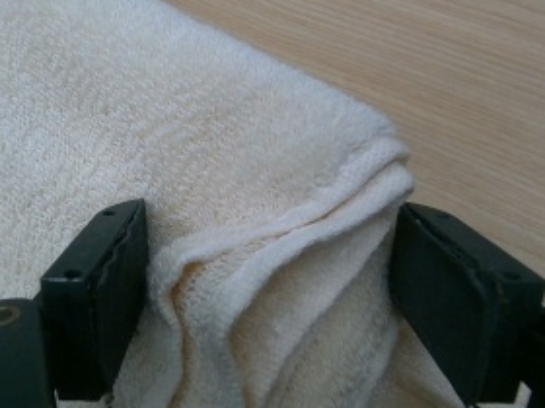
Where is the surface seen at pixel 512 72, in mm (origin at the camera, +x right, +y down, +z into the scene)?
(79, -43, 146)

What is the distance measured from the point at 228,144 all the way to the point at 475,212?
0.077 metres

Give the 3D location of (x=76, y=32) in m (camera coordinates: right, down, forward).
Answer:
(-0.044, -0.039, 0.091)

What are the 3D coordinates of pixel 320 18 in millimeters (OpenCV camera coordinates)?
(18, -71, 164)

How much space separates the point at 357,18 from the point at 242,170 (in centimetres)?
10.5

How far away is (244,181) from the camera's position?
0.088m

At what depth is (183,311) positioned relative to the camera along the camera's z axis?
3.16 inches

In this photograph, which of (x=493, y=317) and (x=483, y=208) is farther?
(x=483, y=208)

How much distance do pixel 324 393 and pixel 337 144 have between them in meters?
0.050

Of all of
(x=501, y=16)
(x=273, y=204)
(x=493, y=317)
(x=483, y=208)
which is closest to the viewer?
(x=493, y=317)

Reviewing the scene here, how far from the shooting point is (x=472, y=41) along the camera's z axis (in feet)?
0.502

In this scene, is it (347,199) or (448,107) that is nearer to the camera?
(347,199)

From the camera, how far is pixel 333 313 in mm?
89

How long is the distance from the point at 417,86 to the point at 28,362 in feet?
0.452

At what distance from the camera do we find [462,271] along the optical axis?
0.236 ft

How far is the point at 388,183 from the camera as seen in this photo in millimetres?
90

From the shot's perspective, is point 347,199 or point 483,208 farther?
point 483,208

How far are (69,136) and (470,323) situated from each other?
0.084 metres

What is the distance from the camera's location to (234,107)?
91mm

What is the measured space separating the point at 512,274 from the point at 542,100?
98 mm

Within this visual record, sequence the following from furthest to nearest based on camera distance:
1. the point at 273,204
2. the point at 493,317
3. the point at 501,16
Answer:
1. the point at 501,16
2. the point at 273,204
3. the point at 493,317

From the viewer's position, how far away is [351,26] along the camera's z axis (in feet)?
0.529

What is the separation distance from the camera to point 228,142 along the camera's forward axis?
0.293 ft
